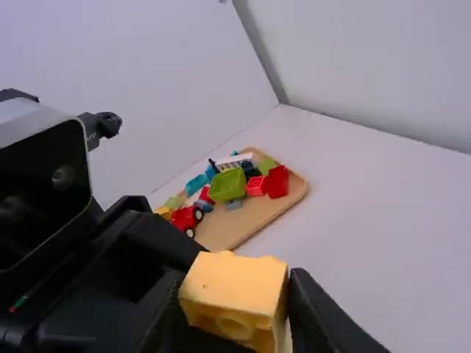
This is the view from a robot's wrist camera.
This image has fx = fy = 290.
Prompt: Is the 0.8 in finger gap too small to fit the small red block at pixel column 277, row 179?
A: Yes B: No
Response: A

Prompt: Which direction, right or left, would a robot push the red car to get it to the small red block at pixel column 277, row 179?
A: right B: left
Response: A

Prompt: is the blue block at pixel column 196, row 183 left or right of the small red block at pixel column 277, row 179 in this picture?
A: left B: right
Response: A

